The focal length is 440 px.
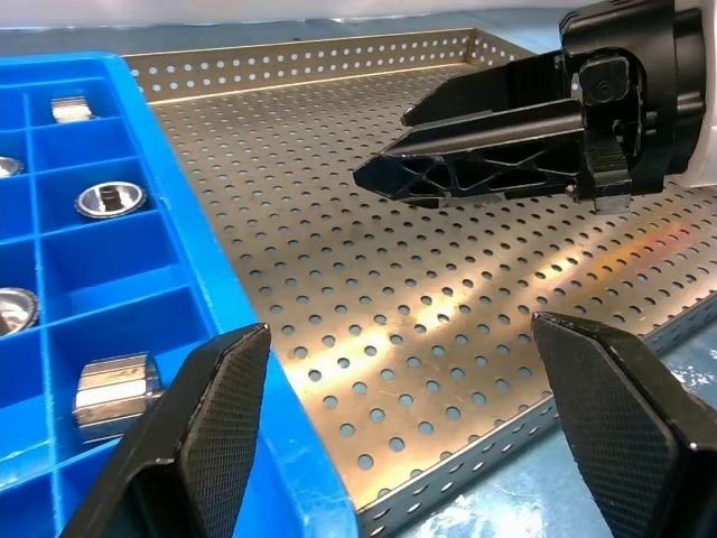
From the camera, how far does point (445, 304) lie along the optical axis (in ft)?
0.80

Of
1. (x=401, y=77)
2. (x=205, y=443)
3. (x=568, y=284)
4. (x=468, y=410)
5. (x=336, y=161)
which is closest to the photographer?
(x=205, y=443)

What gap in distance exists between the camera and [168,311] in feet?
0.57

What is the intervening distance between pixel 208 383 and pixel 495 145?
0.11 meters

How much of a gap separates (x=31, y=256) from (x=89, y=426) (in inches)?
3.32

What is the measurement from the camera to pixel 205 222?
0.17 meters

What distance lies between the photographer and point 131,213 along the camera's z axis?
217 mm

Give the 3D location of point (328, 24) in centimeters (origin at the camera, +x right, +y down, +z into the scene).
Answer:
(-4.1, -33.8, 59.3)

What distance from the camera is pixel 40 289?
0.16 meters

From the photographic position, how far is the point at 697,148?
0.14m

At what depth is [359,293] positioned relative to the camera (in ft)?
0.80

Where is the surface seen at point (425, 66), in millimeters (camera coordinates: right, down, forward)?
(77, -240, 510)

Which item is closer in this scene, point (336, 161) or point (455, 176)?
point (455, 176)

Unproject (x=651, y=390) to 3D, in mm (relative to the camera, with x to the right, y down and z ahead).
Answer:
(44, 18, 66)

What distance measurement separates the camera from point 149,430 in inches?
2.52

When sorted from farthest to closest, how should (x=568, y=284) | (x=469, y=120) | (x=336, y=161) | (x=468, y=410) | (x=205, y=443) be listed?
(x=336, y=161) → (x=568, y=284) → (x=468, y=410) → (x=469, y=120) → (x=205, y=443)

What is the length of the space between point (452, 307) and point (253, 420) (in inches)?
6.62

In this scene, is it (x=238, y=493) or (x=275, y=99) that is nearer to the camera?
(x=238, y=493)

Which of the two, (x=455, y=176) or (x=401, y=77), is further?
(x=401, y=77)

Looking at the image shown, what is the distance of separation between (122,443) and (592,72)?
15.7 centimetres

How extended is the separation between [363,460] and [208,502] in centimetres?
11.7

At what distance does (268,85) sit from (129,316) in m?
0.33

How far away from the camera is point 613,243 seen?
0.30 m
